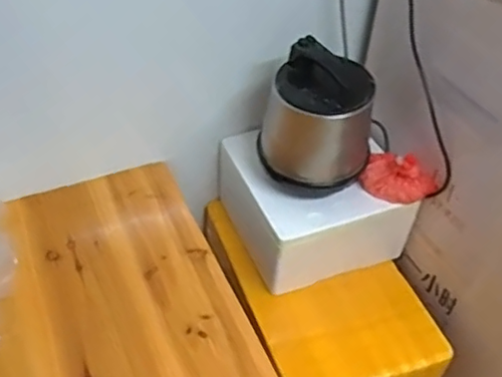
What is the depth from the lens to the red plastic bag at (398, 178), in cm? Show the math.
Opposite edges: (358, 179), (437, 183)
Actual span across the view ≈ 13.6 cm
Span in pixels = √((437 - 358)² + (183 - 179)²) = 79 px
Focal length ≈ 600 px
Distance from the camera = focal length × actual span / span in pixels = 600 × 13.6 / 79 = 103.3 cm
